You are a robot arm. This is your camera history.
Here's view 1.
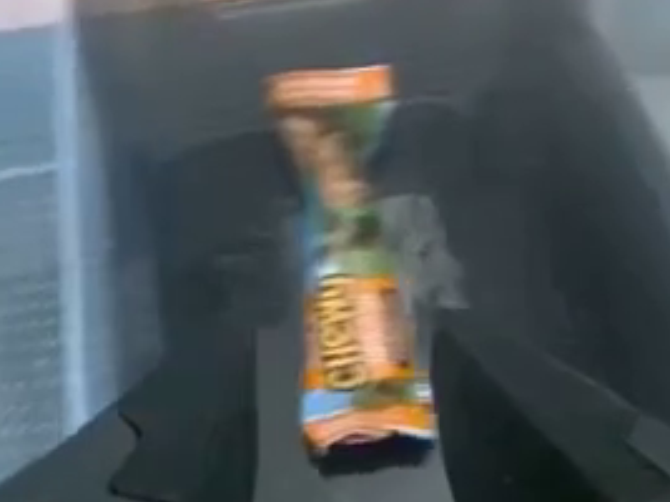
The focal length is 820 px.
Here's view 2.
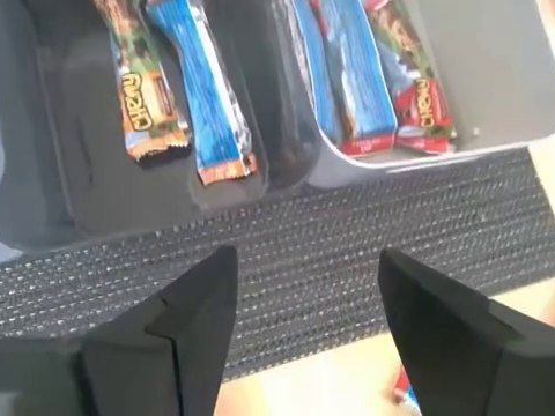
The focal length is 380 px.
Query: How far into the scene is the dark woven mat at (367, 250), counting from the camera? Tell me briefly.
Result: Estimated at 9.5 inches.
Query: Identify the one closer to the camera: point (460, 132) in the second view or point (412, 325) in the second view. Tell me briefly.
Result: Going with point (412, 325) in the second view.
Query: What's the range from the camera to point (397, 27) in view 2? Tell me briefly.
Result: Somewhere near 9.8 inches.
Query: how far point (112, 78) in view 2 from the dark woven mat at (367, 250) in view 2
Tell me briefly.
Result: 7.6 inches
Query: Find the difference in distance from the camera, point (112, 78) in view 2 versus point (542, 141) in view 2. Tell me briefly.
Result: It's 1.8 inches farther away.
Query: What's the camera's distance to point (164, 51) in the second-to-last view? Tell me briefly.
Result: I'd estimate 9.8 inches.
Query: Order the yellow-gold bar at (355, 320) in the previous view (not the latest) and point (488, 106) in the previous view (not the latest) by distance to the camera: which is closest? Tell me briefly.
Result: Pretty sure it's the yellow-gold bar at (355, 320) in the previous view (not the latest).
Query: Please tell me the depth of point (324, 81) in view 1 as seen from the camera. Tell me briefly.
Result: That's 10.6 inches.
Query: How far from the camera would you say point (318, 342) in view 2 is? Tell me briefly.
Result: Around 8.9 inches.
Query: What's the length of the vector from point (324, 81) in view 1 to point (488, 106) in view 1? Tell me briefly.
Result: Estimated: 2.3 inches.
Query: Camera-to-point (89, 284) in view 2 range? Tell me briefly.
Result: About 8.2 inches.
